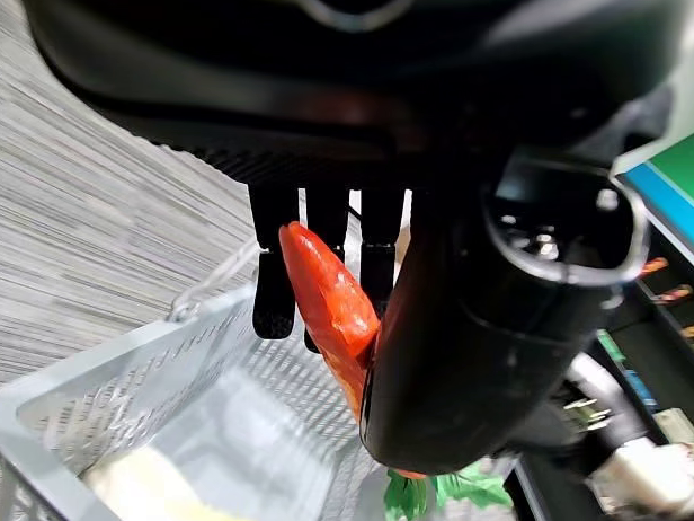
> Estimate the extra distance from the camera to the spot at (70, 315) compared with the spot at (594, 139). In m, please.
0.676
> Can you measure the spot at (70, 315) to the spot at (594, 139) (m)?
0.918
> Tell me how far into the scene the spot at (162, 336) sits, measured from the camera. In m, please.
0.259
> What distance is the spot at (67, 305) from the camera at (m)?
0.732
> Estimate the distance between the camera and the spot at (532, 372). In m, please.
0.059
